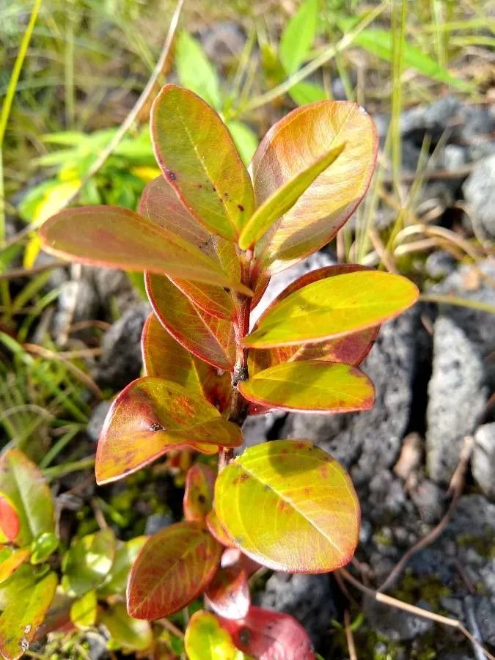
Going by depth from the camera, is the red-tinged seedling leaf at pixel [127, 244] the nearer one relative to the surface at [147, 422]? Reply YES or NO.
Answer: YES
From this vantage point, how far off is the curled leaf at pixel [157, 427]?
Answer: 17.5 cm
Distance from the surface at [328, 124] to the red-tinged seedling leaf at pixel [127, 244]?
Answer: 6.1 cm
At what distance from the camera does the yellow-green leaf at pixel [334, 309] appear?
Answer: 16.0 cm
